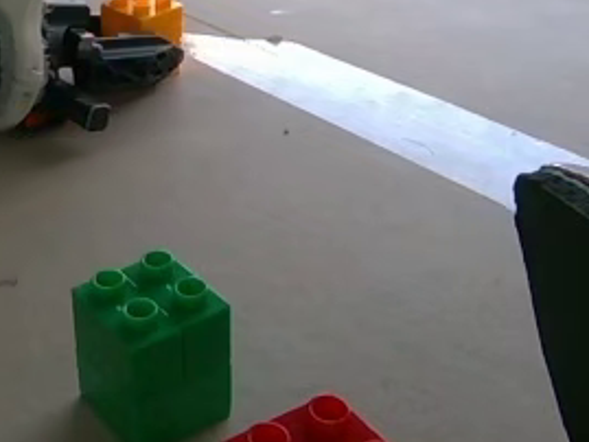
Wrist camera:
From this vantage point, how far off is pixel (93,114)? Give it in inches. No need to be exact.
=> About 15 inches
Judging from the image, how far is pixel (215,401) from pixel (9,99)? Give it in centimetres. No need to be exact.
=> About 17 centimetres
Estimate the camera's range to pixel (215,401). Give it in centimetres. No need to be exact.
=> About 24 centimetres
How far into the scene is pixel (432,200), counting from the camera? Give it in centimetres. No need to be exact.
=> About 35 centimetres
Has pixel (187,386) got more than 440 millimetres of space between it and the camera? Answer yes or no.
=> No
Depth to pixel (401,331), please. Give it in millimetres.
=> About 278 millimetres
